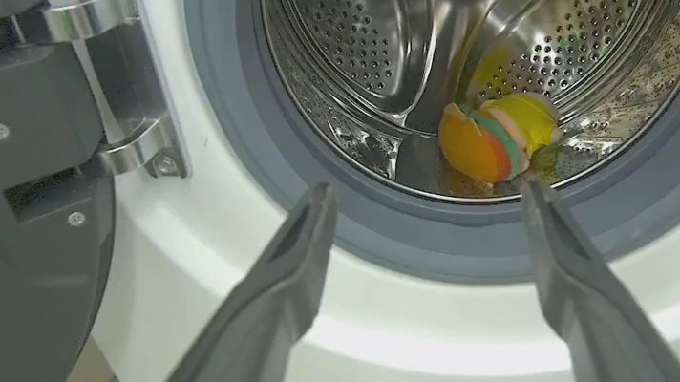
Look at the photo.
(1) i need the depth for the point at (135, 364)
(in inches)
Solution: 17.2
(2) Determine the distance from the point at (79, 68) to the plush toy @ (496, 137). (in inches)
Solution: 17.3
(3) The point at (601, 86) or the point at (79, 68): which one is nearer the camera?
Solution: point at (79, 68)
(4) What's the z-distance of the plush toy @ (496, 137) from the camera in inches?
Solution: 22.1
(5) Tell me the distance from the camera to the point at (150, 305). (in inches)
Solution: 15.1
